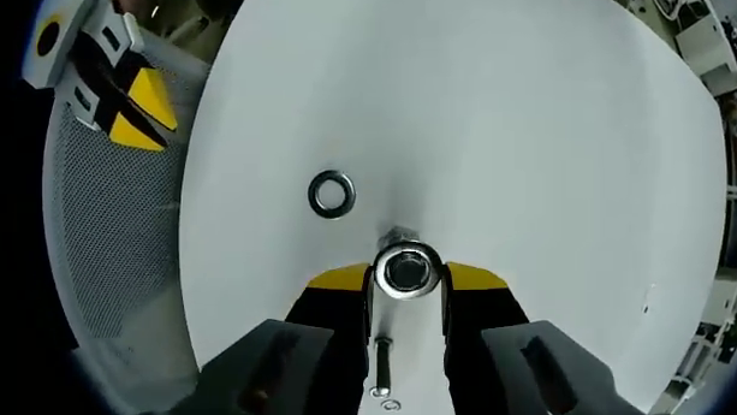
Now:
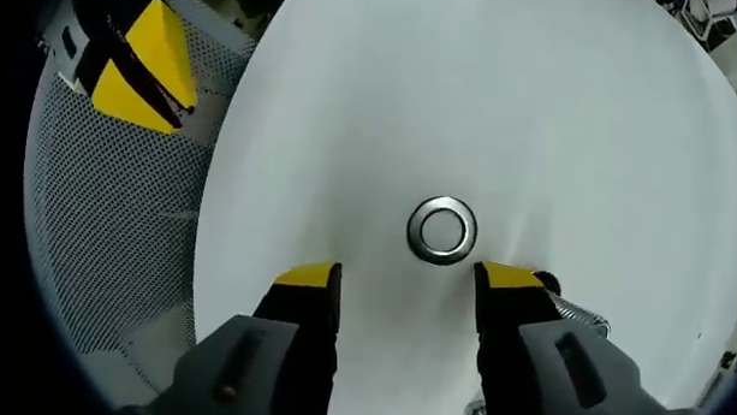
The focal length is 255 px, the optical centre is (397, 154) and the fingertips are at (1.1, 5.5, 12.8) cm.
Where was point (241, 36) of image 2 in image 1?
[200, 63]
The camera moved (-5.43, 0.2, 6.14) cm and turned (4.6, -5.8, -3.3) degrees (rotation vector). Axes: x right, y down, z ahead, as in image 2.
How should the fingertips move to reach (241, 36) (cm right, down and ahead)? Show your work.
In image 1: (200, 63)
Lens distortion: too large to triangulate
Estimated depth ≈ 15.3 cm
Right of the camera ≈ -12.0 cm
Down from the camera ≈ -9.0 cm
From the fingertips = (right, down, depth) - fingertips = (-12.0, -9.0, 15.3) - (1.1, 5.5, 12.8) = (-13.1, -14.5, 2.5) cm
If I closed now, would that point be between the fingertips? no
